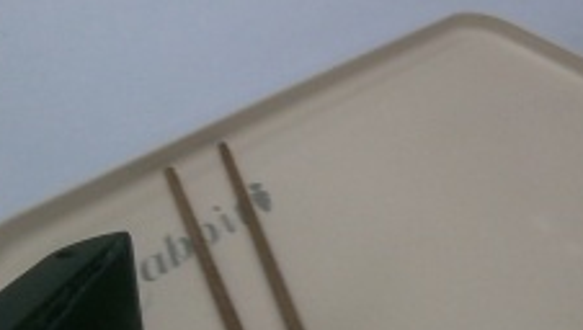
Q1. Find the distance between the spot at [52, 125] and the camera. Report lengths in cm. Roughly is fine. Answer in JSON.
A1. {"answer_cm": 30}

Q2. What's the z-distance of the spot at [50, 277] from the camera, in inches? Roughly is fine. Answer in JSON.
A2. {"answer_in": 3}

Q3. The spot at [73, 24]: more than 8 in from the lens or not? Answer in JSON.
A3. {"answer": true}

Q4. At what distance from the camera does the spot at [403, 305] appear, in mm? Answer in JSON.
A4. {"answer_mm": 221}

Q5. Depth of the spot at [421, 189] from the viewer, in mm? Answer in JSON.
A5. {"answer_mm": 275}

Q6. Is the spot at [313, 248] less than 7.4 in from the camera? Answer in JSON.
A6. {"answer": false}

